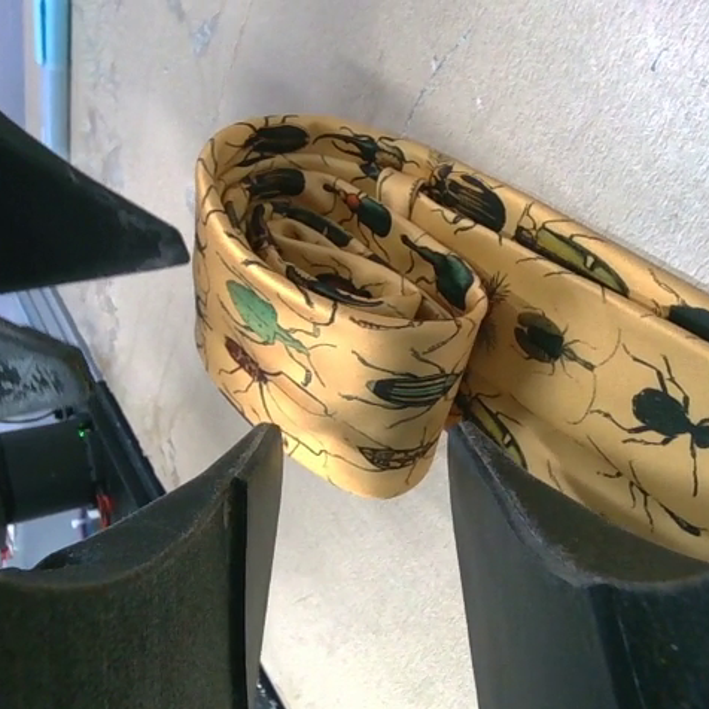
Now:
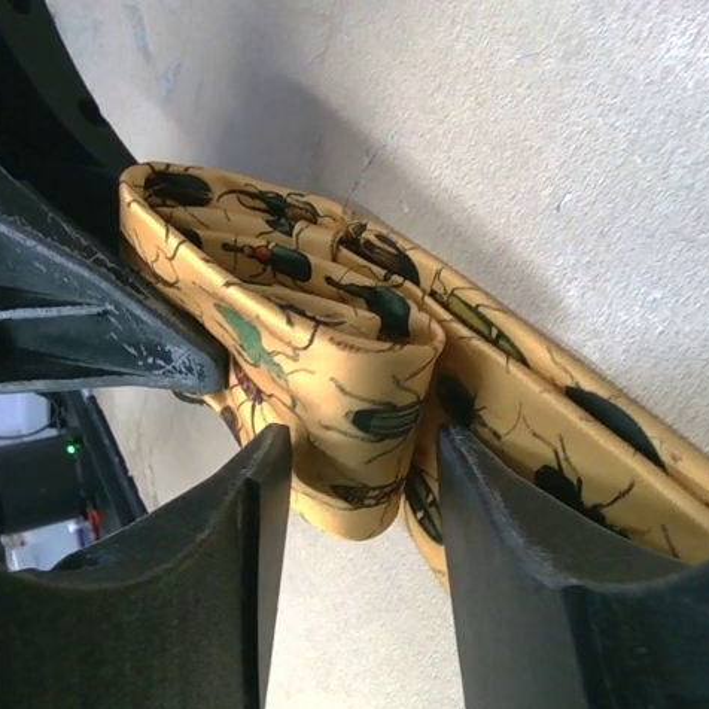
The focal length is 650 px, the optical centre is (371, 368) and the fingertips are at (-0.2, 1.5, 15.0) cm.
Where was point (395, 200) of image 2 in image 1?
[467, 99]
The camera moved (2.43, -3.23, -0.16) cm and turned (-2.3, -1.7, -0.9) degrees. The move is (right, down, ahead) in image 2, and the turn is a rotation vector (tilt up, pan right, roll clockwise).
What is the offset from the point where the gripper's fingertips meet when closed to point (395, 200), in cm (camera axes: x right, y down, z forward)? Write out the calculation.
Match in image 1: (467, 99)
Lens distortion: small
With the camera's turn undone = (467, 99) rotated by (2.3, 1.7, 0.9) degrees = (493, 68)
Shift in y = 68 − 200 = -132 px
Pixels from centre = 68 − 368 = -300 px
Depth = (focal length × move down − pixels from centre × move ahead) ÷ shift = (650 × (-3.23) − (-300) × (-0.16)) ÷ (-132) = (-2099.5 − 48) ÷ (-132) = -2147.5 ÷ (-132) = 16.3 cm
Right of the camera = (x − centre x) × depth ÷ focal length = (395 − 371) × 16.3 ÷ 650 = 0.6 cm
Down from the camera = (y − centre y) × depth ÷ focal length = (200 − 368) × 16.3 ÷ 650 = -4.2 cm
Offset = (right, down, depth) − fingertips = (0.6, -4.2, 16.3) − (-0.2, 1.5, 15.0) = (0.8, -5.7, 1.3) cm
Between the fingers? no
